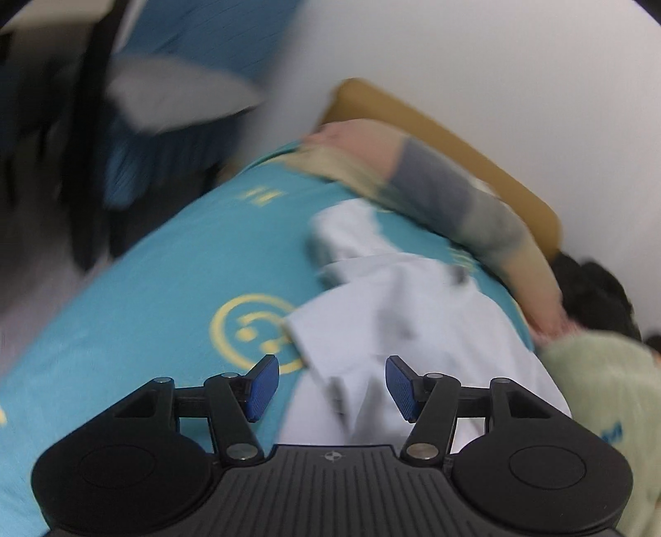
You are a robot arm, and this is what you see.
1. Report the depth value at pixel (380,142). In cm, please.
43.8 cm
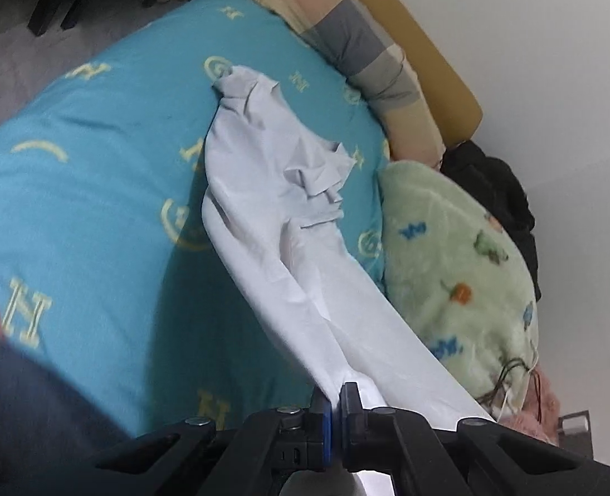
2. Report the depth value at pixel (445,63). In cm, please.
119.2 cm
